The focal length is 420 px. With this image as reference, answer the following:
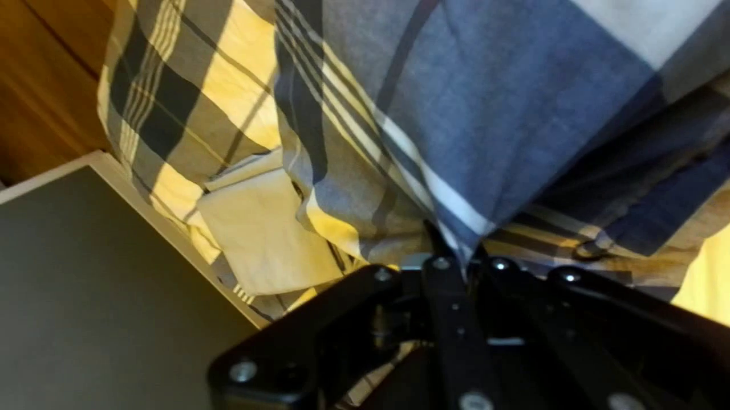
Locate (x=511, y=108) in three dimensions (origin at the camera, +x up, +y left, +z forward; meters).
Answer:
(0.033, -0.048, 0.141)

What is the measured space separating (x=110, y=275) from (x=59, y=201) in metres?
0.383

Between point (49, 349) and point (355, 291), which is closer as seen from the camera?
point (355, 291)

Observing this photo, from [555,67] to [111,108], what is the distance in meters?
0.754

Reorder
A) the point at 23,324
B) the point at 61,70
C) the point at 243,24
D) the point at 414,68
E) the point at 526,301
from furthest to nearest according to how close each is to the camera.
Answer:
the point at 61,70 → the point at 23,324 → the point at 243,24 → the point at 414,68 → the point at 526,301

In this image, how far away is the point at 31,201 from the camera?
1624 millimetres

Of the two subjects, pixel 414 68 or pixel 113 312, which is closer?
pixel 414 68

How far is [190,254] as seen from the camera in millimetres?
1888

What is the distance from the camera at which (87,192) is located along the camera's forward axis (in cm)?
177.8

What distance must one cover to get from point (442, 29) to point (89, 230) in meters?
1.927

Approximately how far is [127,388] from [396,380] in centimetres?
169.2

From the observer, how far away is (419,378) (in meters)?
0.086

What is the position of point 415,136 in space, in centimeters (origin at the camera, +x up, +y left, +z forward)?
(2.6, -1.8, 15.7)

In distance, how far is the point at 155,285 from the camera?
1.717 meters

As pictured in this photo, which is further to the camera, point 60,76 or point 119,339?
point 60,76

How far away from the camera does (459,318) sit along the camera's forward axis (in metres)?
0.095

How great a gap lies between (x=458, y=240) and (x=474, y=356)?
7.4 centimetres

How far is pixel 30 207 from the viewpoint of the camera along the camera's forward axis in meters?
1.606

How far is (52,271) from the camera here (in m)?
1.519

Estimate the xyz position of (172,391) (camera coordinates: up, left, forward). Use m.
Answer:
(-0.670, 0.707, 1.514)

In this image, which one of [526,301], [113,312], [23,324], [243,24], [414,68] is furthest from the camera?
[113,312]

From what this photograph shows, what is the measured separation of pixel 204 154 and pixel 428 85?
55.9 centimetres

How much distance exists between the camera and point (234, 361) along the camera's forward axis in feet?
0.289
